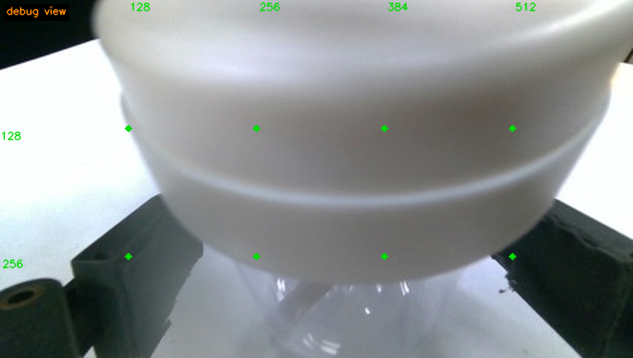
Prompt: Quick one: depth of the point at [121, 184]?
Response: 191 millimetres

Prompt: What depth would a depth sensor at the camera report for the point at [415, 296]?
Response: 128 millimetres

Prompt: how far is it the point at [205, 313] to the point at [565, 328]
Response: 122 millimetres

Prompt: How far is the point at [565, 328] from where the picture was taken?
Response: 69 millimetres

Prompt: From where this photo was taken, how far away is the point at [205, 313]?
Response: 135 millimetres

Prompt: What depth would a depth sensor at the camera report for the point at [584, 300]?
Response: 64 millimetres

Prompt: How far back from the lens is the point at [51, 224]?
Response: 172 millimetres

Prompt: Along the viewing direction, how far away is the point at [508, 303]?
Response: 130 millimetres

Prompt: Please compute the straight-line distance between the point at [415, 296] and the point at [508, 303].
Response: 39 millimetres

